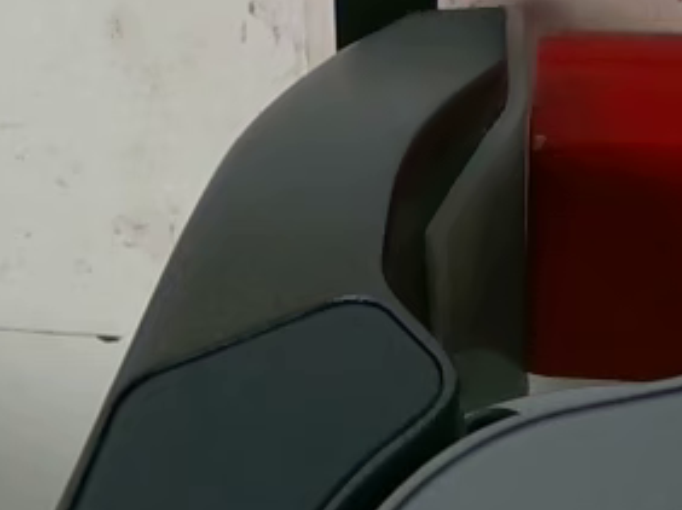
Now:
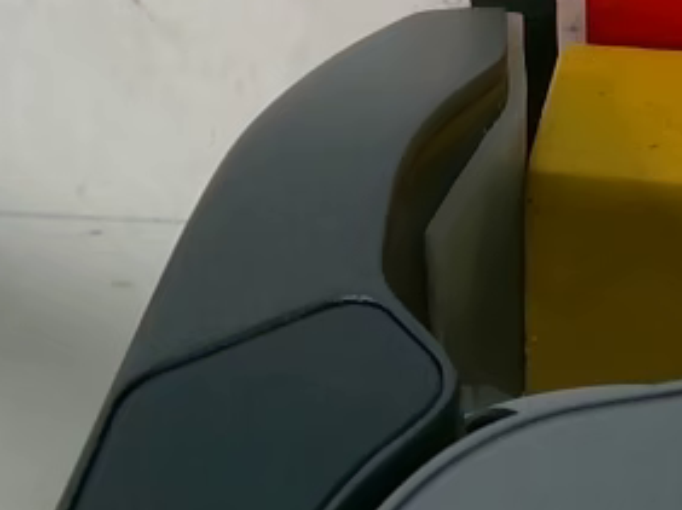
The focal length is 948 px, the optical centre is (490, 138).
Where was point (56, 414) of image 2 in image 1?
out of view
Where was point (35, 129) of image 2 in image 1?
out of view
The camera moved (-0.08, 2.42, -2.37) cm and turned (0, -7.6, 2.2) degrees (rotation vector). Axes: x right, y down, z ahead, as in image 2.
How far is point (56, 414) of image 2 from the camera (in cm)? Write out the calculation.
Match in image 1: out of view, so can't triangulate
Depth by eye ≈ 28.3 cm
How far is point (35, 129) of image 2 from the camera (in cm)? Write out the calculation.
Match in image 1: out of view, so can't triangulate
Depth by eye ≈ 23.3 cm
